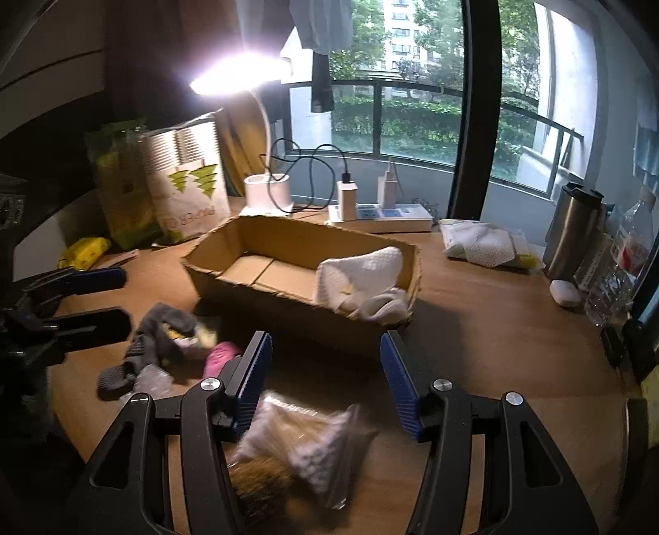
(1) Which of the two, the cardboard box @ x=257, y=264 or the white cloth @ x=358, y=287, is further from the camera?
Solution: The cardboard box.
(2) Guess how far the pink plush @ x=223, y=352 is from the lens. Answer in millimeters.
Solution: 215 mm.
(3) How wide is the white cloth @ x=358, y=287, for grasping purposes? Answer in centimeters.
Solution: 6.9 cm.
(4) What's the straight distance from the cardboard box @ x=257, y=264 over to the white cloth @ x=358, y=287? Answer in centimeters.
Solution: 20.1 cm.
